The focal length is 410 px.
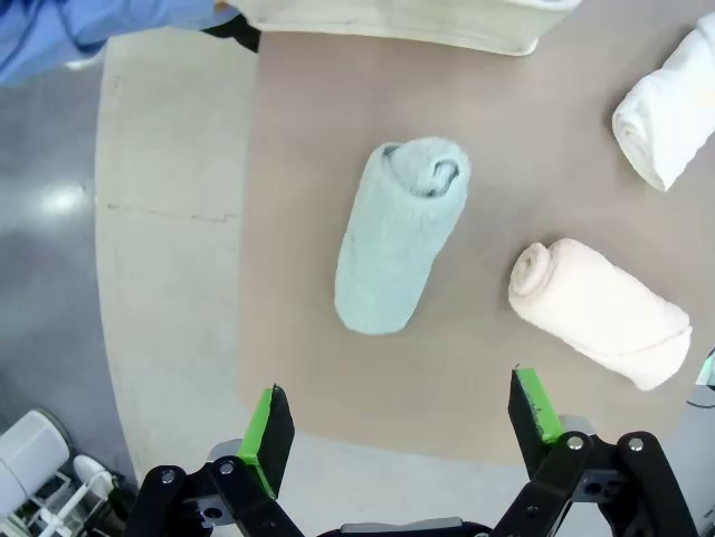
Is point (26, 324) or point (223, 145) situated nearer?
point (223, 145)

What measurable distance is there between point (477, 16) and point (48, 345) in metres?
2.392

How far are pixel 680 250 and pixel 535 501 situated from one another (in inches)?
16.87

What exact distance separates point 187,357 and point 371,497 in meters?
1.015

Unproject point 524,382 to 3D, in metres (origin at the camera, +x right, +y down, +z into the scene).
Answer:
(0.056, 0.036, 0.122)

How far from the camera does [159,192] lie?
4.433 ft

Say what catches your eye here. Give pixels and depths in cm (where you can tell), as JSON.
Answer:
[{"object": "fluffy white terry towel roll", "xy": [670, 111], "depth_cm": 24.8}, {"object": "pink terry towel roll", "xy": [603, 308], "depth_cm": 30.8}, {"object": "pale green terry towel cone", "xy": [397, 242]}]

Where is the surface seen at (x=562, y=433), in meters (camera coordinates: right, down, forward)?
(0.058, 0.044, 0.096)

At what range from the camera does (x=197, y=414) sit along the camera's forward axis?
5.427 feet

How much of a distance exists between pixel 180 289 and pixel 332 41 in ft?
4.328

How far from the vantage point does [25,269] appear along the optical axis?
1.623 meters

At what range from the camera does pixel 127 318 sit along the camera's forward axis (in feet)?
5.105

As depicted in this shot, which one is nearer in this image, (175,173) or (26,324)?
(175,173)

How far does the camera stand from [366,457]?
1560 millimetres

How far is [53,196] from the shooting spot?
1.456m

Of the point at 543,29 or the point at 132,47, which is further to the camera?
the point at 132,47

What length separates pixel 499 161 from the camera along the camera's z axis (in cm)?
35.4

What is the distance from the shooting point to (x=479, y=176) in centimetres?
36.1
